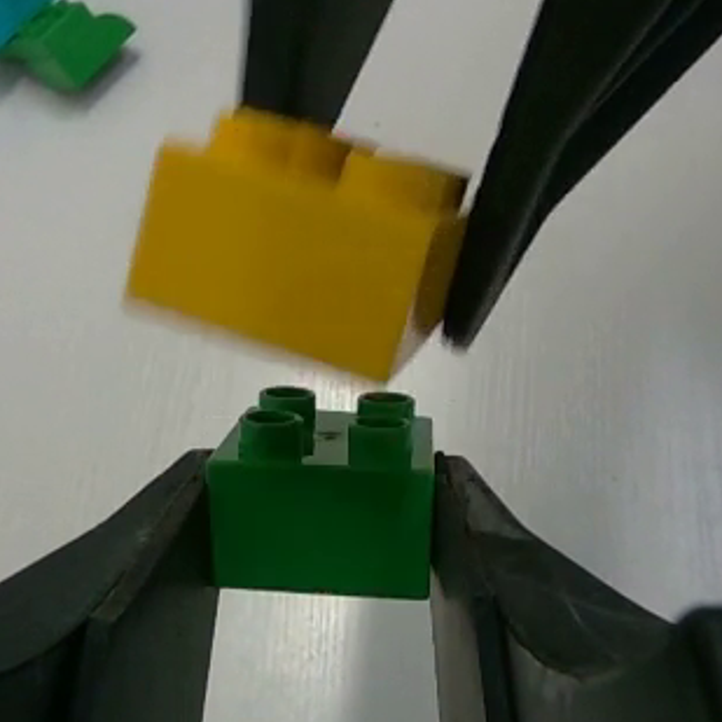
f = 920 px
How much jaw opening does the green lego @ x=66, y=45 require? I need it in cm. 4.0cm
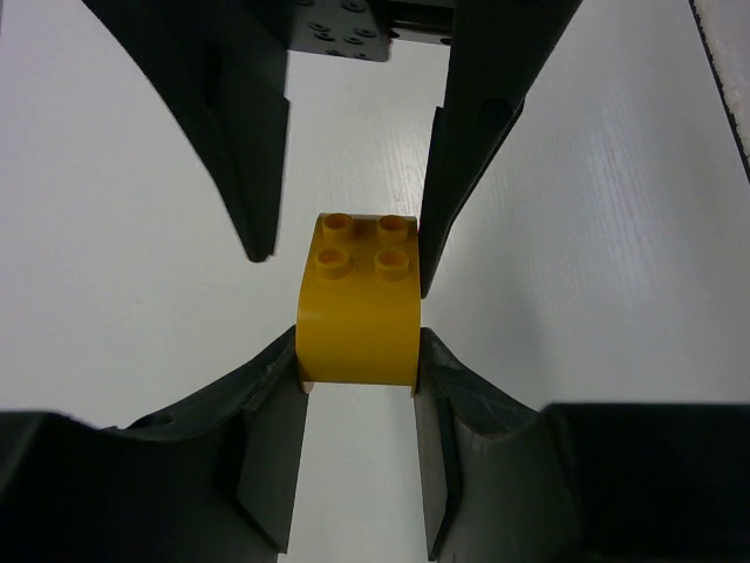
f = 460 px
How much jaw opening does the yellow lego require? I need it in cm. 3.2cm
